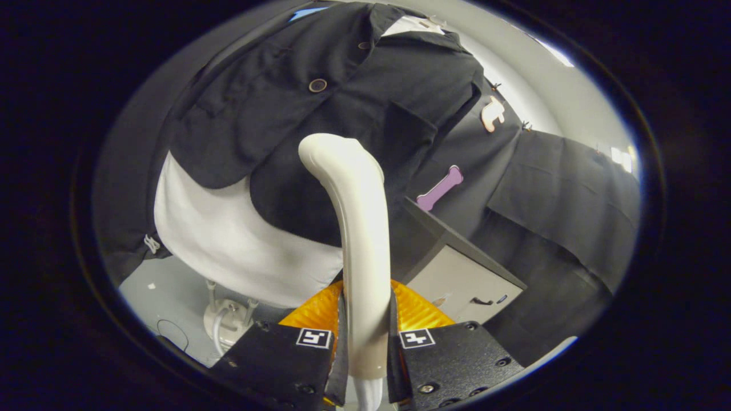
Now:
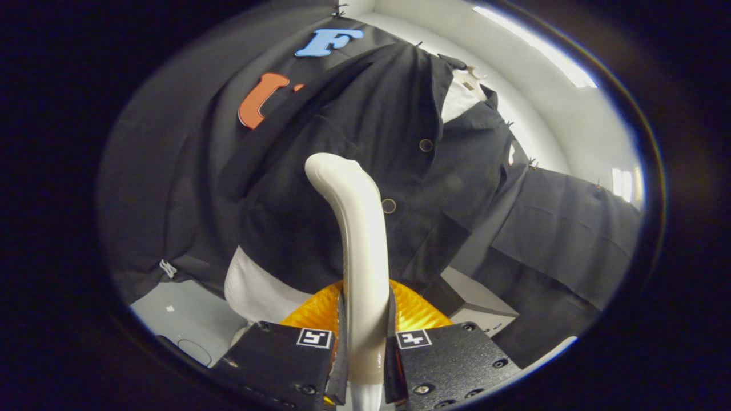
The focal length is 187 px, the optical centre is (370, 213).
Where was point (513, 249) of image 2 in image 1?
[512, 211]
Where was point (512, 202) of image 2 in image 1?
[507, 163]
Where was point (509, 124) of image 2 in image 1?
[495, 84]
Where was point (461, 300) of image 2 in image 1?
[440, 229]
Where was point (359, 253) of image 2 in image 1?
moved
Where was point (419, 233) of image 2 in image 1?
[351, 110]
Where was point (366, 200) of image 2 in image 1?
moved
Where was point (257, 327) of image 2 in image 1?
on the gripper
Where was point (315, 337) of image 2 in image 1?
on the gripper
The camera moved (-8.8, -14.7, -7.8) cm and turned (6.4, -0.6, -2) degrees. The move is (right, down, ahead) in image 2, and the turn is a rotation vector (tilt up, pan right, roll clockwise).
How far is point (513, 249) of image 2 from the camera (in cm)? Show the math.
Match in image 1: (512, 211)
Lens distortion: too large to triangulate
Depth by eye ~ 85.8 cm
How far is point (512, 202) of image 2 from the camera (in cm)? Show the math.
Match in image 1: (507, 163)
Lens distortion: too large to triangulate
Depth by eye ~ 101.0 cm
